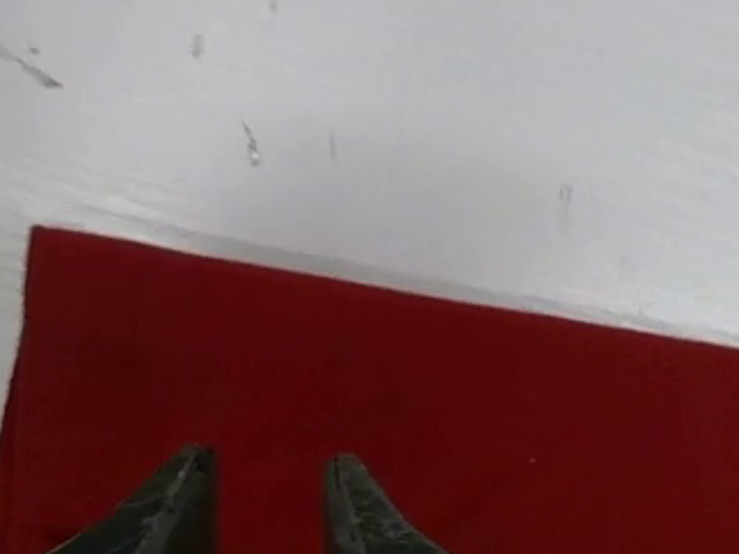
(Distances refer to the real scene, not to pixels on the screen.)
Please determine how far apart the spot at pixel (250, 280) and the spot at pixel (161, 186) are.
Roughly 3.1 cm
Give me the range from the camera to the spot at pixel (396, 202).
Roughly 22.0 cm
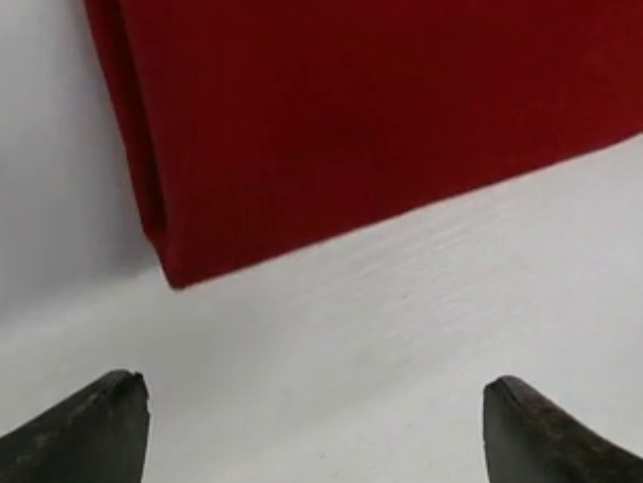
Please determine how far apart the spot at pixel (390, 181) and the spot at pixel (527, 34) are.
Roughly 4.8 cm
Give me the range from the camera to the spot at pixel (382, 9).
Roughly 17.9 cm
